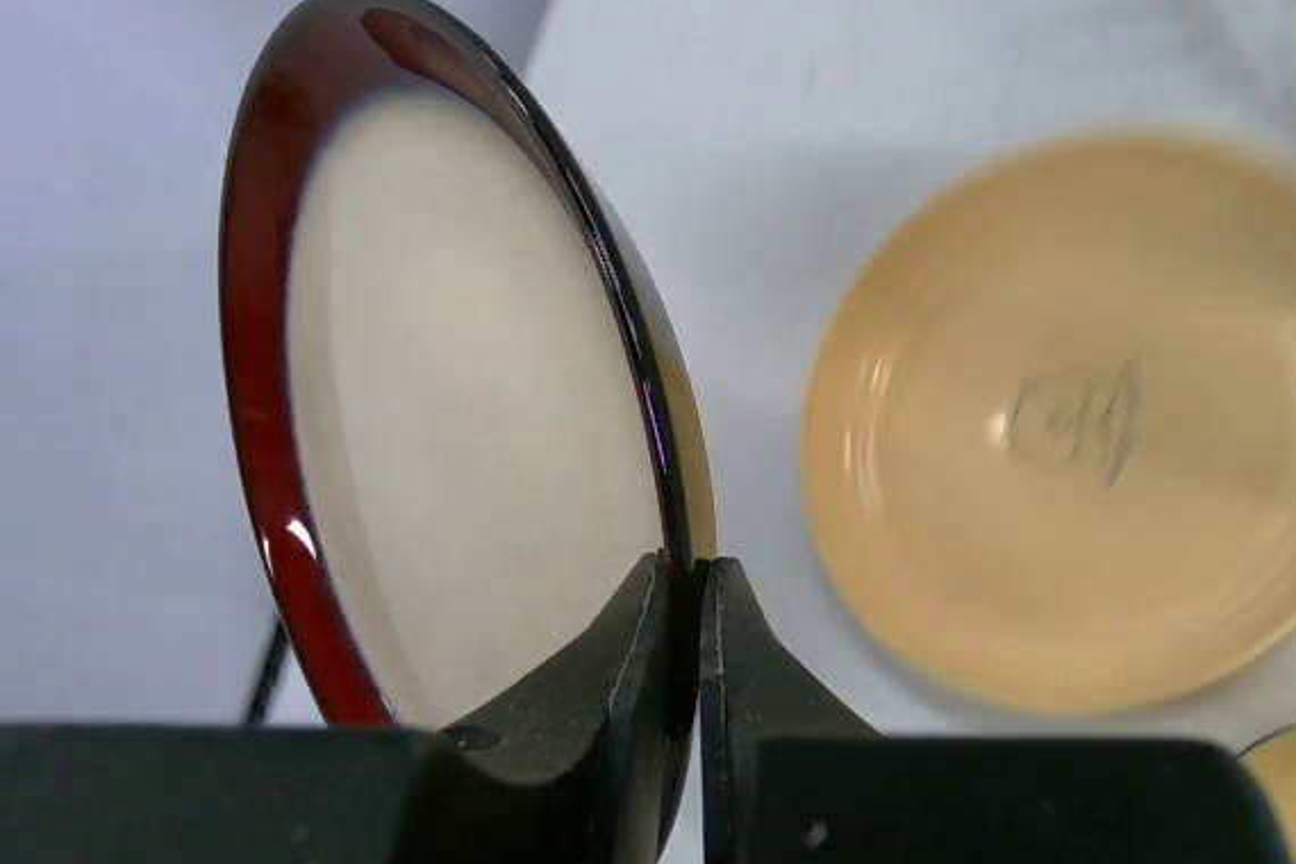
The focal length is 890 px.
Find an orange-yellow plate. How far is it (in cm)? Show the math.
Position in the image: (1103, 412)
Endpoints: (1103, 137), (1103, 710)
Size in pixels = 710 − 137 = 573 px
Real size ≈ 19.6 cm
Depth = focal length × real size / size in pixels = 890 × 19.6 / 573 = 30.4 cm
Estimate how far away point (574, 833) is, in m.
0.071
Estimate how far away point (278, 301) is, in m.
0.249
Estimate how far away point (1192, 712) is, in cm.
27.8
